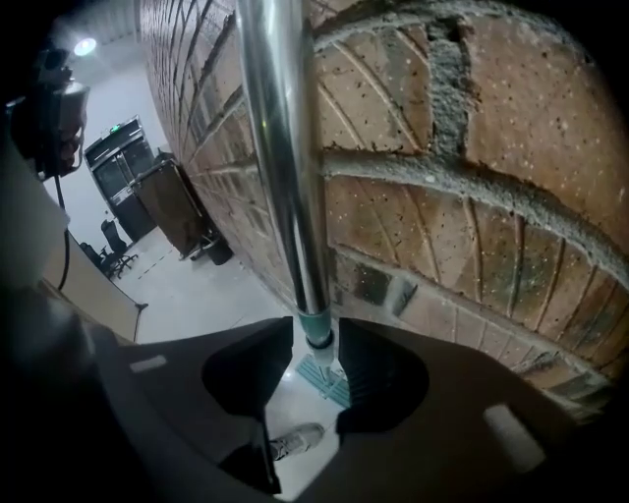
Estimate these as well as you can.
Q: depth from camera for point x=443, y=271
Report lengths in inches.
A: 2.4
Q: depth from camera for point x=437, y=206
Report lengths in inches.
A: 1.9
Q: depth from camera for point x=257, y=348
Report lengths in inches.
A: 2.4
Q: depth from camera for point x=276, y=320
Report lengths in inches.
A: 3.6
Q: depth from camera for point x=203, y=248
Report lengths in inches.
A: 46.6
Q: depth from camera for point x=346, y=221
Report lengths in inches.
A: 3.7
